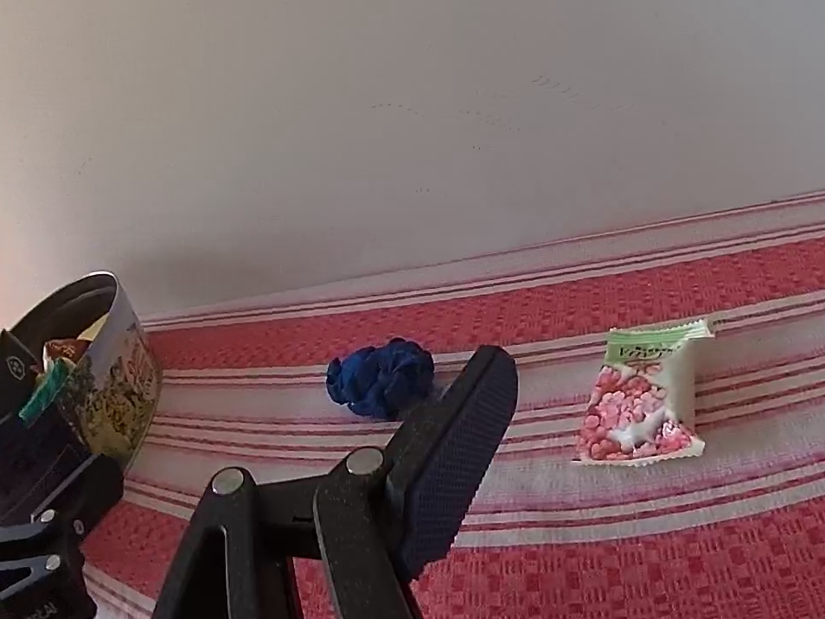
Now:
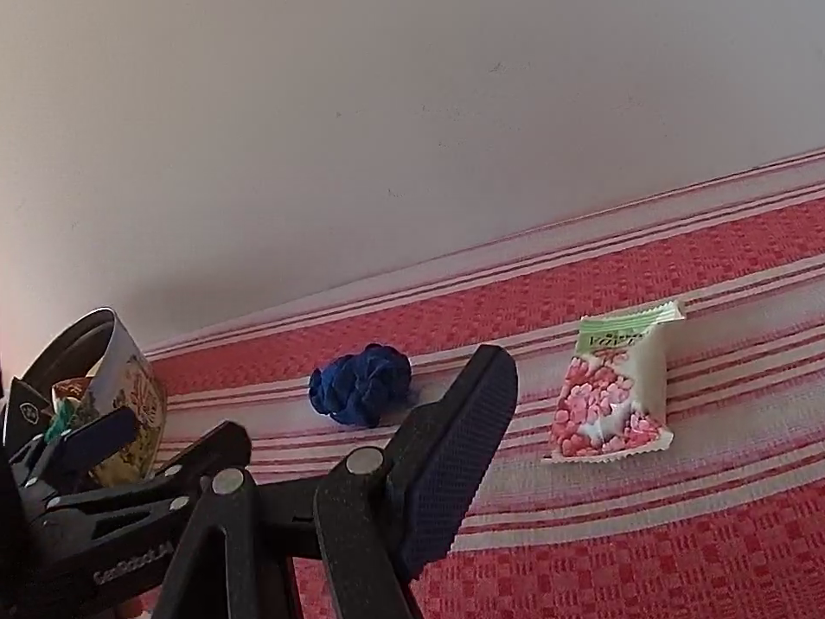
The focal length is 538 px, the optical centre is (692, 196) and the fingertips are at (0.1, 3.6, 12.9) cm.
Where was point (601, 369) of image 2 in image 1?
[634, 378]
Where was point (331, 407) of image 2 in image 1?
[350, 397]
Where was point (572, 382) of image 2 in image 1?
[603, 389]
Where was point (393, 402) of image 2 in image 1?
[413, 397]
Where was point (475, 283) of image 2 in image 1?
[497, 289]
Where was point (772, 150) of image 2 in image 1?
[790, 186]
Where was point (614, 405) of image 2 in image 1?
[647, 412]
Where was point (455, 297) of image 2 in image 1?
[476, 300]
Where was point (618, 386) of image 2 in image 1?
[652, 395]
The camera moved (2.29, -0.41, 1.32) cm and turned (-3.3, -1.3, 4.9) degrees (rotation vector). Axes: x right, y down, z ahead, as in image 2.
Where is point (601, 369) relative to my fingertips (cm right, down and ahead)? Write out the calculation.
In image 1: (634, 378)
Lens distortion: small
Without the rotation = (634, 378) rotated by (3.3, 1.3, -4.9) degrees = (661, 347)
Shift in x = 661 - 601 = 60 px
Pixels from centre = 661 - 692 = -31 px
Depth = (focal length × move right - pixels from centre × move ahead) / shift = (538 × 2.29 - (-31) × 1.32) / 60 = (1232.02 - (-40.92)) / 60 = 1272.94 / 60 = 21.2 cm
Right of the camera ≈ -3.8 cm
Down from the camera ≈ 7.2 cm
From the fingertips = (right, down, depth) - fingertips = (-3.8, 7.2, 21.2) - (0.1, 3.6, 12.9) = (-3.9, 3.6, 8.3) cm
Between the fingers? no
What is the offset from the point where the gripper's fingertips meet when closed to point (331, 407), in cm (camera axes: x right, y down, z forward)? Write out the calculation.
In image 1: (350, 397)
Lens distortion: too large to triangulate
Estimated depth ≈ 19.4 cm
Right of the camera ≈ -16.8 cm
Down from the camera ≈ 9.8 cm
From the fingertips = (right, down, depth) - fingertips = (-16.8, 9.8, 19.4) - (0.1, 3.6, 12.9) = (-16.9, 6.2, 6.5) cm
Between the fingers? no
